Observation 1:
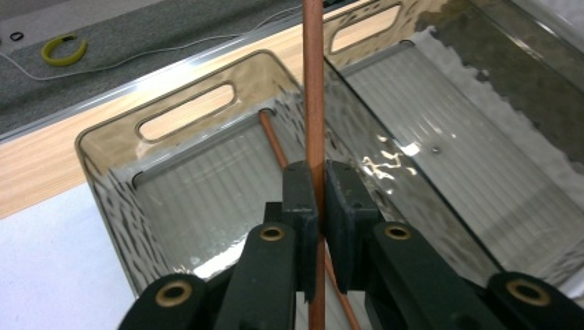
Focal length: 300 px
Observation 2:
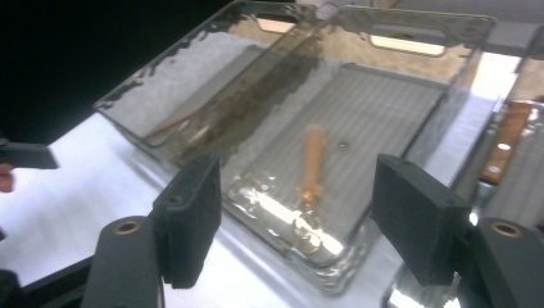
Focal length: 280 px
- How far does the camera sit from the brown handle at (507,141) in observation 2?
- 0.229 m.
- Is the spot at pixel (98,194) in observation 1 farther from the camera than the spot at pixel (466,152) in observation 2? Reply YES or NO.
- NO.
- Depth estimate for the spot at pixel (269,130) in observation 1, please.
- 0.282 m.
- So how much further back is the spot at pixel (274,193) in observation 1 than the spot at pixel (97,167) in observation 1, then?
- 0.056 m.
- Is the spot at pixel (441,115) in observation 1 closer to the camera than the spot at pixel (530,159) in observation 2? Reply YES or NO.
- NO.
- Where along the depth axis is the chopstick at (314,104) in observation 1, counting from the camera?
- 0.090 m.
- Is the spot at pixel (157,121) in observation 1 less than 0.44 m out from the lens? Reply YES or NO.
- YES.
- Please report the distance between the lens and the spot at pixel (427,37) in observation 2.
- 0.285 m.
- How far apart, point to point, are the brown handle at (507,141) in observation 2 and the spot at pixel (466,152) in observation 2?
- 0.030 m.
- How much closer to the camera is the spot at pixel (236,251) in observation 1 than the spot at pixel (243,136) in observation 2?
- 0.043 m.
